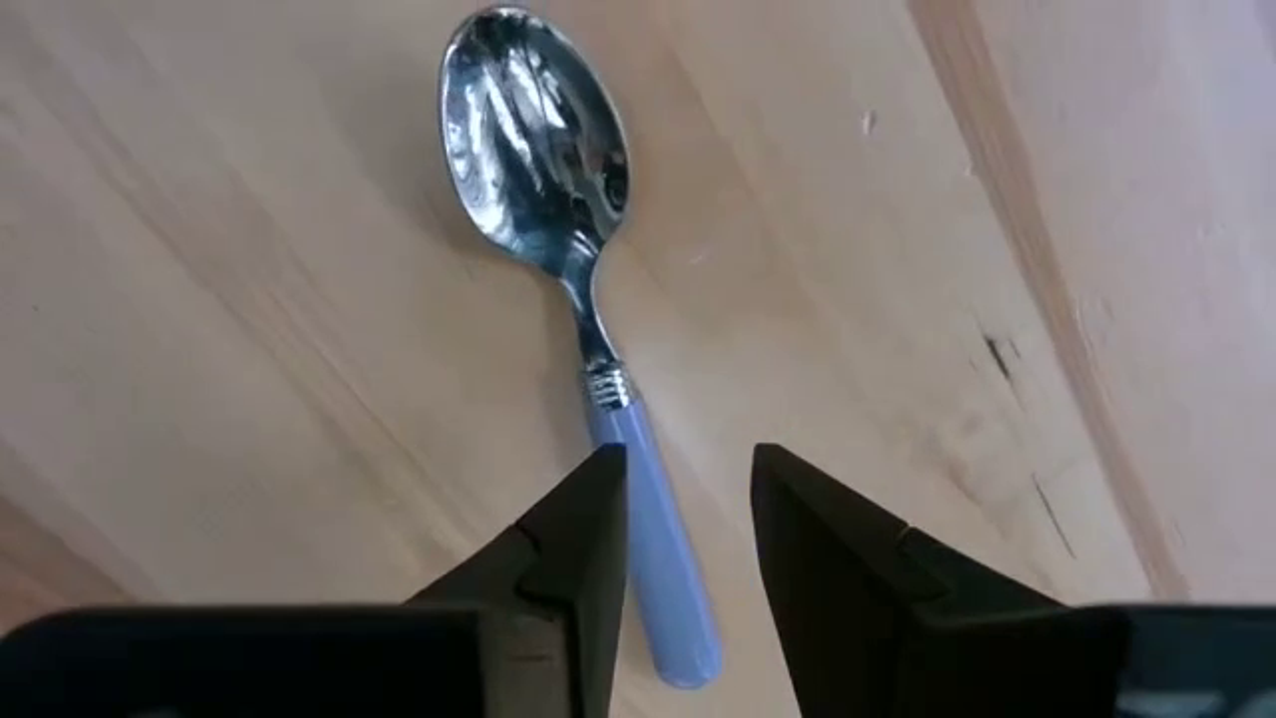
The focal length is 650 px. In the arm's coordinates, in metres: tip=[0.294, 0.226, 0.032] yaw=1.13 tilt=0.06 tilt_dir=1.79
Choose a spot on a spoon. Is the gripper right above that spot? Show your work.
Spoon: pixel (579, 300)
Spot straight below the gripper: (675, 377)
Error right in the image ≈ -0.022 m
Error up in the image ≈ 0.022 m
Image right, in the arm's axes = (cos(yaw), sin(yaw)) = (cos(1.13), sin(1.13)) = (0.427, 0.904)
Image up, in the arm's axes = (-sin(yaw), cos(yaw)) = (-0.904, 0.427)
Move = error right · image right + error up · image up = -0.022 · (0.427, 0.904) + 0.022 · (-0.904, 0.427) = (-0.029, -0.010) m
Goal = tip + move = (0.294, 0.226) + (-0.029, -0.010) = (0.265, 0.216) m
Length of the move = √((-0.029)² + (-0.010)²) = 0.031 m
Lined up (within 0.02 m)? 0.031 ≥ 0.02, so no
